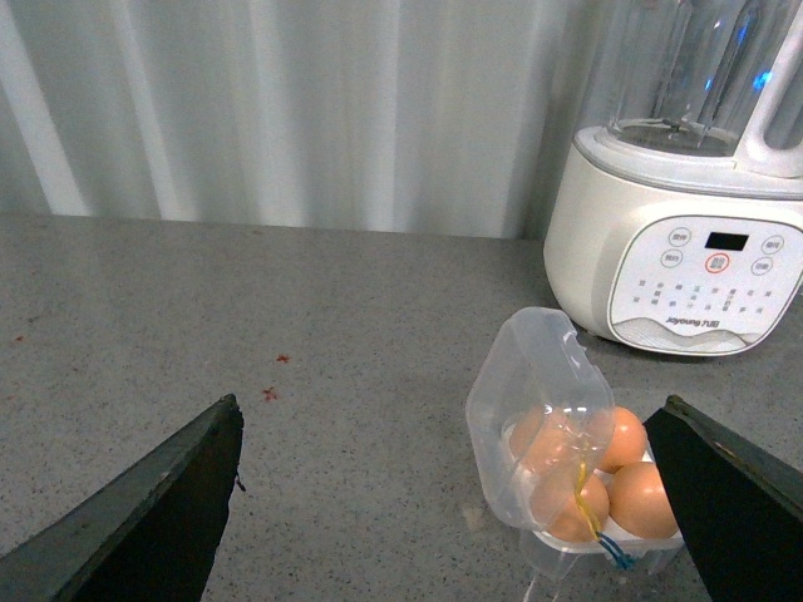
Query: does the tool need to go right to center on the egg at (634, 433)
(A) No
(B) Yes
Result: (B)
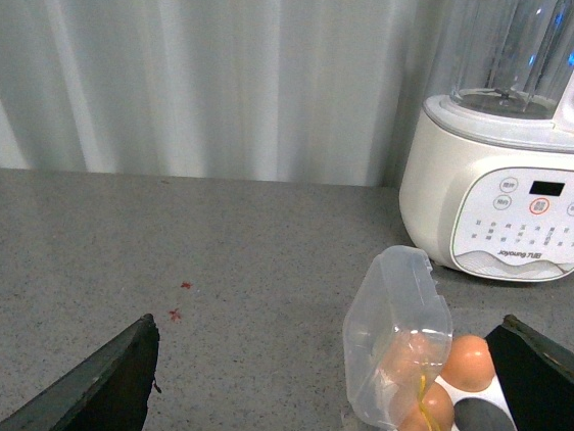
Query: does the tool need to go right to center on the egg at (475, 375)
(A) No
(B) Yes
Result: (B)
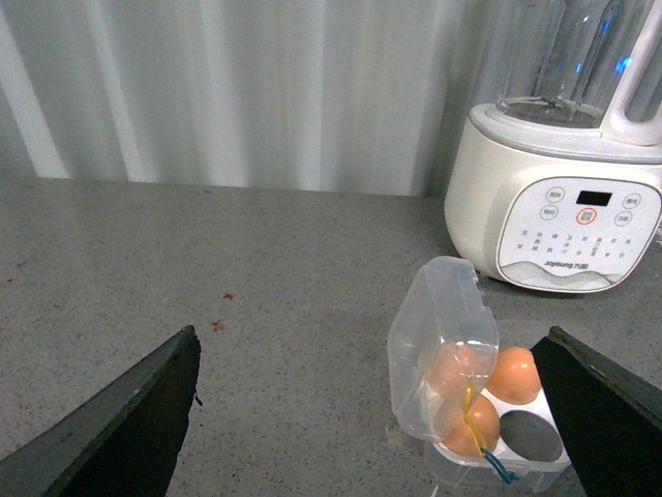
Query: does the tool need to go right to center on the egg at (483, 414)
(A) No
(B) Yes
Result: (B)
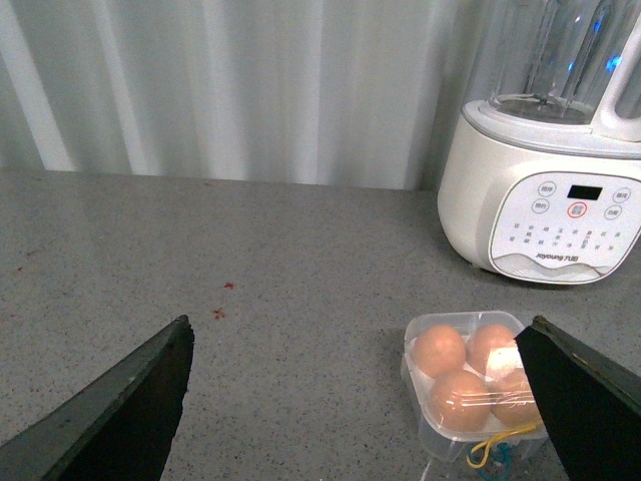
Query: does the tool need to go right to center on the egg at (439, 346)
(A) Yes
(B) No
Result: (A)
